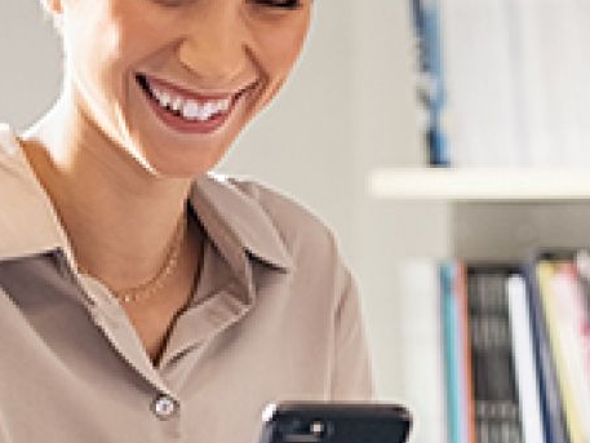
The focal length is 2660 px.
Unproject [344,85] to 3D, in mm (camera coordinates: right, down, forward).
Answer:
(69, -192, 3766)

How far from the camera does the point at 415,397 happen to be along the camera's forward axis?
11.4ft

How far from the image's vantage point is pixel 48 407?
2.00 meters

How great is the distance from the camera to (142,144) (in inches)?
76.4

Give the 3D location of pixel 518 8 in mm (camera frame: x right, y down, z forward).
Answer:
(287, -274, 3434)

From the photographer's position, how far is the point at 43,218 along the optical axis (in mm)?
2007

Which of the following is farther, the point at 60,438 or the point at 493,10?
the point at 493,10

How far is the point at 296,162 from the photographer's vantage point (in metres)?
3.71

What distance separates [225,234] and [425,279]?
4.11 feet

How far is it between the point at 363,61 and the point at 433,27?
27 cm

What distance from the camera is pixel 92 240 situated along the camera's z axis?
2.09 metres

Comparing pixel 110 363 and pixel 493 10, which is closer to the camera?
pixel 110 363

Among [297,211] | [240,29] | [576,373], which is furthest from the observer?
[576,373]

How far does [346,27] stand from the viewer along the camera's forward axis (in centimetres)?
377

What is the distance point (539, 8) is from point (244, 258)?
1.28m

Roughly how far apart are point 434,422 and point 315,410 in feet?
6.20

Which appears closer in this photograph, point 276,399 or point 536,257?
point 276,399

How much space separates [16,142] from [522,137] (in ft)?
4.68

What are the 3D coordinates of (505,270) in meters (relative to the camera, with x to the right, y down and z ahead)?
(0.27, 0.06, 3.48)

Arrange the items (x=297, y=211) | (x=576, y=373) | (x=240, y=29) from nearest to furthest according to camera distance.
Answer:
1. (x=240, y=29)
2. (x=297, y=211)
3. (x=576, y=373)

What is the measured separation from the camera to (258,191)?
7.85 ft

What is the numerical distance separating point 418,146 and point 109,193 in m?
1.63

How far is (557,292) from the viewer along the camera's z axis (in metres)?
3.37
